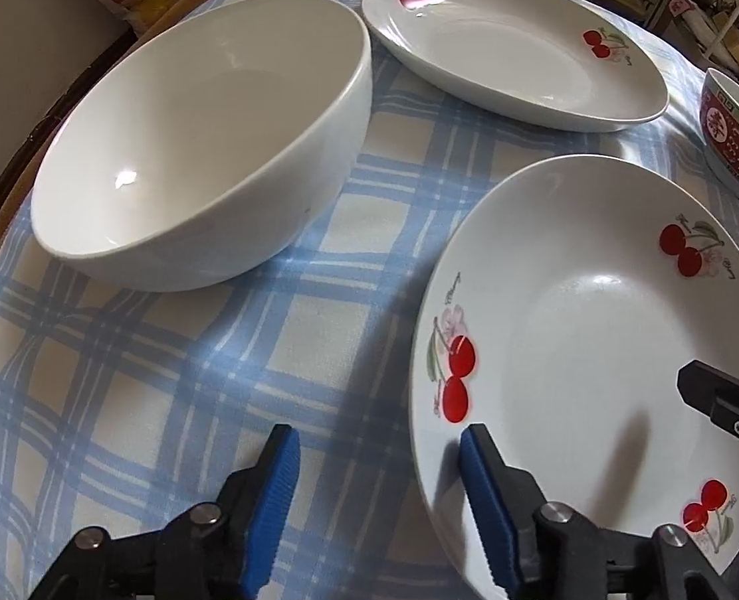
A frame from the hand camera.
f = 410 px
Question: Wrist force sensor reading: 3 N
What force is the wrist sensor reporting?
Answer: 3 N.

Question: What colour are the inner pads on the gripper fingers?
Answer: Blue.

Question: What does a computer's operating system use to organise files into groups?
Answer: Folders, also called directories.

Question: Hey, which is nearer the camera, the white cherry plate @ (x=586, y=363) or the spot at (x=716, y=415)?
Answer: spot at (x=716, y=415)

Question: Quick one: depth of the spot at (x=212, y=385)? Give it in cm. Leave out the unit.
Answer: 13.0

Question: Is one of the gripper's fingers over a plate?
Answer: Yes, it is.

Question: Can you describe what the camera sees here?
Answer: White dishes sit on a table covered with a checked cloth, including a deep plain bowl and plates decorated with cherries. Part of a red patterned bowl or cup shows at the right edge. Black and blue gripper fingers reach in from the bottom of the view.

